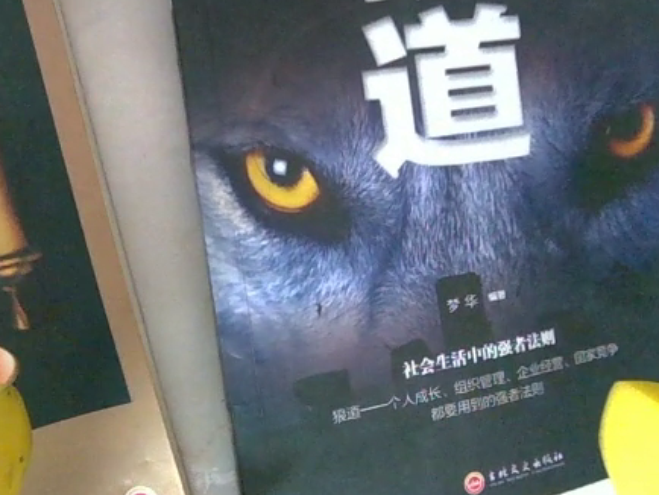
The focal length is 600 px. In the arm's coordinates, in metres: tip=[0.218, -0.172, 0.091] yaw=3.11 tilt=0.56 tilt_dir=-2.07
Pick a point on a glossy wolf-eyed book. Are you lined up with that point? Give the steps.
Glossy wolf-eyed book: pixel (425, 208)
Where the gripper would land: (249, 339)
Gap right in the picture ~ 0.049 m
Gap up in the picture ~ 0.034 m
Picture right, in the arm's axes = (cos(yaw), sin(yaw)) = (cos(3.11), sin(3.11)) = (-1.000, 0.032)
Picture up, in the arm's axes = (-sin(yaw), cos(yaw)) = (-0.032, -1.000)
Move = gap right * picture right + gap up * picture up = 0.049 * (-1.000, 0.032) + 0.034 * (-0.032, -1.000) = (-0.050, -0.032) m
Target = tip + move = (0.218, -0.172) + (-0.050, -0.032) = (0.168, -0.204) m
Distance to move = sqrt((-0.050)**2 + (-0.032)**2) = 0.059 m
Lined up (within 0.02 m)? 0.059 >= 0.02, so no
